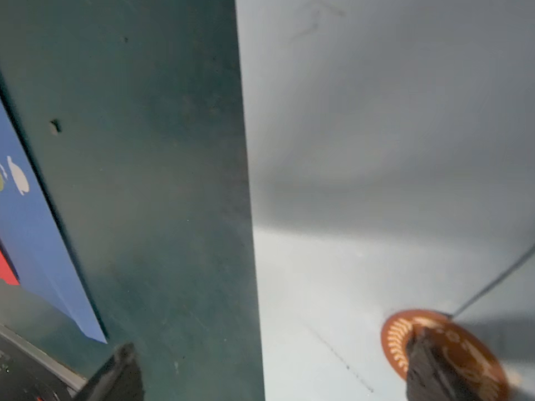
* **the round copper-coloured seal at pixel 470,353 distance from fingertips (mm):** 49
